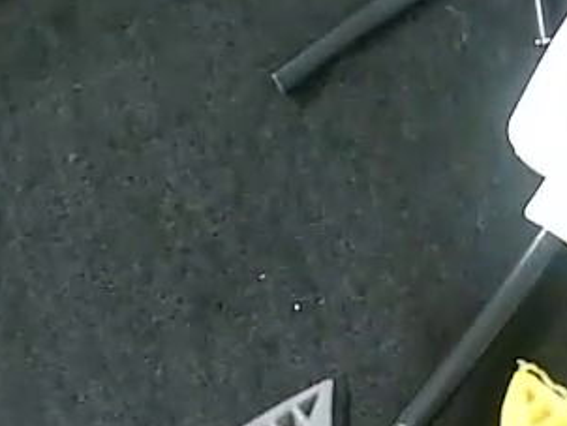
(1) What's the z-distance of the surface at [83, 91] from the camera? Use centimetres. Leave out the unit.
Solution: 18.8
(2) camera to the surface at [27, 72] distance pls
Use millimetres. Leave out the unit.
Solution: 195
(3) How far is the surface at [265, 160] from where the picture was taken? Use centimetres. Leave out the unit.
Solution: 16.7
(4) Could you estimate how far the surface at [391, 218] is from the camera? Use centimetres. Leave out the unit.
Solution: 15.4
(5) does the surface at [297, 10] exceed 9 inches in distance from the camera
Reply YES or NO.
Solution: NO
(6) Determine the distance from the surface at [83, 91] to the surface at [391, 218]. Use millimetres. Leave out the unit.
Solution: 75
